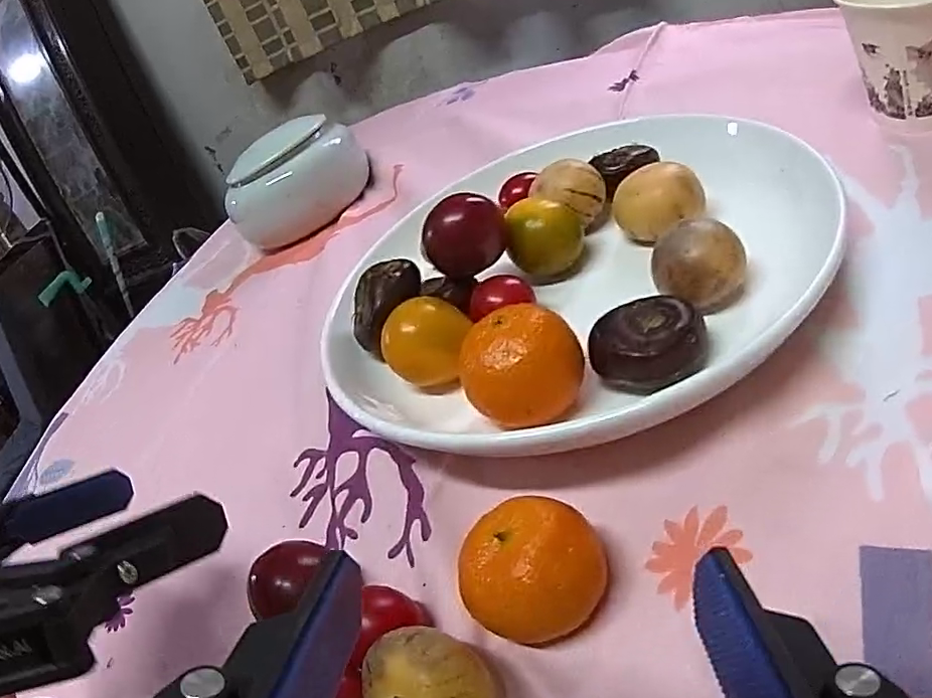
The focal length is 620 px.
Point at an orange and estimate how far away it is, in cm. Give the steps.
Position in the image: (530, 569)
Edges: (480, 623), (585, 518)
Apparent span = √((585 - 480)² + (623 - 518)²) = 148 px
True span ≈ 4.3 cm
Distance from the camera = focal length · true span / apparent span = 620 · 4.3 / 148 = 18.0 cm
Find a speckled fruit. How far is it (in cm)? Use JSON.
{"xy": [653, 197], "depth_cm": 27.4}
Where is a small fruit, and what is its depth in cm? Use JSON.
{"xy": [430, 687], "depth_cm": 14.9}
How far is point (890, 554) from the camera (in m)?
0.15
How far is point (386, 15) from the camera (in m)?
0.96
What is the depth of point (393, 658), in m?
0.15
